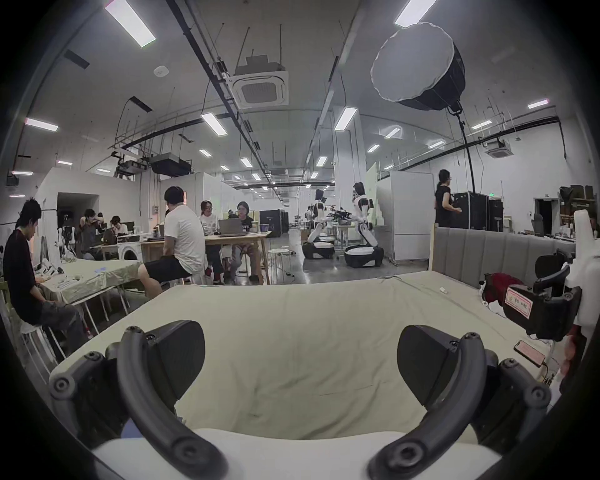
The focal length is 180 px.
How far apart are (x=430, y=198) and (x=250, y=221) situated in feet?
10.904

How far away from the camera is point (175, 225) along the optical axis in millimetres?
1267

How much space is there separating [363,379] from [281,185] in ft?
26.606

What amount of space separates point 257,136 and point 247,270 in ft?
21.080

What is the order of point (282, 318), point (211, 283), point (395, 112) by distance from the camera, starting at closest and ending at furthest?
point (282, 318), point (211, 283), point (395, 112)

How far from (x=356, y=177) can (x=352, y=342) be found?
19.796 feet

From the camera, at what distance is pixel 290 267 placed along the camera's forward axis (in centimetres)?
334.5

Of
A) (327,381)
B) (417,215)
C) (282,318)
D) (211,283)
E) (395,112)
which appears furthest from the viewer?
(395,112)

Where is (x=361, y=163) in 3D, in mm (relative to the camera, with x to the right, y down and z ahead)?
(2123, -2691, 5656)

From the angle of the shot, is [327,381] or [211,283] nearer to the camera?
[327,381]

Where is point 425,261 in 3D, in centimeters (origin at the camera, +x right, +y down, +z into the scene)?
(249.1, 42.3, 296.8)

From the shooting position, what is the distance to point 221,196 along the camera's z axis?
727.8 centimetres

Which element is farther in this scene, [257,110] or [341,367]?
[257,110]

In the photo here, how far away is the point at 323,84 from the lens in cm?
392.0

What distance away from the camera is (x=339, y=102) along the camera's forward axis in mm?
4849

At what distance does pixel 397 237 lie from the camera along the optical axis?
3015 millimetres

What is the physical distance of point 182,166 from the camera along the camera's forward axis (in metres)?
5.487

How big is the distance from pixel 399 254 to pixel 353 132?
483.2 centimetres

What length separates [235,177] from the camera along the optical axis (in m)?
7.914

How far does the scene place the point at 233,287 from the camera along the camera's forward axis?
1.088 metres

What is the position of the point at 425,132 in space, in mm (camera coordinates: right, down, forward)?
(5609, -4865, 5724)

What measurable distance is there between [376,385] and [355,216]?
2.796m

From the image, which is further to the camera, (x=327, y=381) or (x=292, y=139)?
(x=292, y=139)
